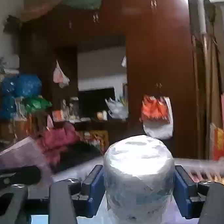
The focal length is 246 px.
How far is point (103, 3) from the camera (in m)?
2.820
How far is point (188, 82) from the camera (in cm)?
247.8
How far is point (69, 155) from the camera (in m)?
1.426
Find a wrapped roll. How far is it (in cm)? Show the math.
Position in the image: (137, 189)
Opposite edges: (105, 188), (173, 184)
Size in the image = √((173 − 105)² + (188 − 184)²) = 68 px
Real size ≈ 3.8 cm
Depth = focal length × real size / size in the image = 246 × 3.8 / 68 = 13.7 cm
